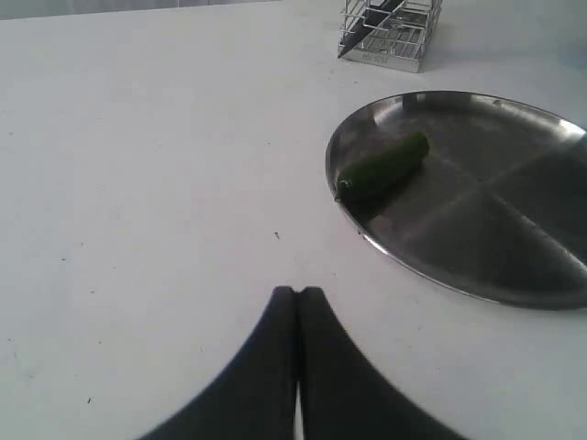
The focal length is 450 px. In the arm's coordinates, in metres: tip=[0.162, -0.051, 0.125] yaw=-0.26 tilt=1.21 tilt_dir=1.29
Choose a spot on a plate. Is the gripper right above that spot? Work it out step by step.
Plate: pixel (477, 234)
Where the gripper would land: below the image
Gap right in the image: about 0.139 m
Gap up in the image: about 0.159 m
Image right, in the arm's axes = (cos(yaw), sin(yaw)) = (cos(-0.26), sin(-0.26)) = (0.966, -0.257)
Image up, in the arm's axes = (-sin(yaw), cos(yaw)) = (0.257, 0.966)
Move = gap right * image right + gap up * image up = 0.139 * (0.966, -0.257) + 0.159 * (0.257, 0.966) = (0.175, 0.118) m
Goal = tip + move = (0.162, -0.051) + (0.175, 0.118) = (0.337, 0.067) m
Distance to move = sqrt(0.175^2 + 0.118^2) = 0.211 m
Lined up (within 0.02 m)? 0.211 >= 0.02, so no
